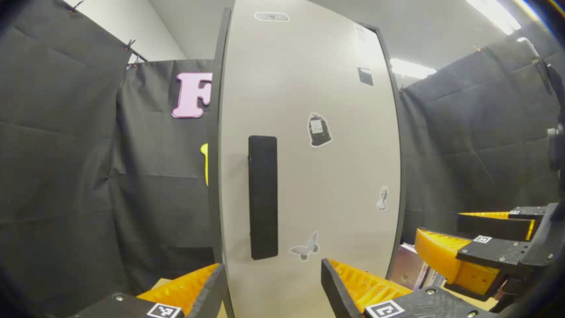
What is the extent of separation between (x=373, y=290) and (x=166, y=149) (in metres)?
1.13

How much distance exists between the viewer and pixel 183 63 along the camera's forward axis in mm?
1113

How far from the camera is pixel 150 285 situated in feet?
2.67

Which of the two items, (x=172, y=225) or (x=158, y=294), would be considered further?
(x=172, y=225)

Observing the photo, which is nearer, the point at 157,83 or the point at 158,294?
the point at 158,294

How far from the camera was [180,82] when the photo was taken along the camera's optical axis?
108.1cm

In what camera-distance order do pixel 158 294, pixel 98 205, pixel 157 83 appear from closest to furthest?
pixel 158 294 < pixel 98 205 < pixel 157 83

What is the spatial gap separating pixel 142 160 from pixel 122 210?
0.33 m

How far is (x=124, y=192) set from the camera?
86.2 cm

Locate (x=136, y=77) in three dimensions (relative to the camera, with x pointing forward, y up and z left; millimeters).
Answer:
(1000, 587, 927)

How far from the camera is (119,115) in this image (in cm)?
92.3

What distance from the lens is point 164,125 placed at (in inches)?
39.87

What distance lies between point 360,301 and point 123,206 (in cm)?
117.4

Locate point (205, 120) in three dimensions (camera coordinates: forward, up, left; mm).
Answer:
(1092, 244, 427)

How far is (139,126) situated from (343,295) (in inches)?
48.55

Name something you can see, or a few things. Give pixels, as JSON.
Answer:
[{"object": "dark stand", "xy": [562, 145]}, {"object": "tall pale-grey cabinet door", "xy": [308, 166]}]

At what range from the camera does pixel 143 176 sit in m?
0.92

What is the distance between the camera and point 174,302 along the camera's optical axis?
0.08 m
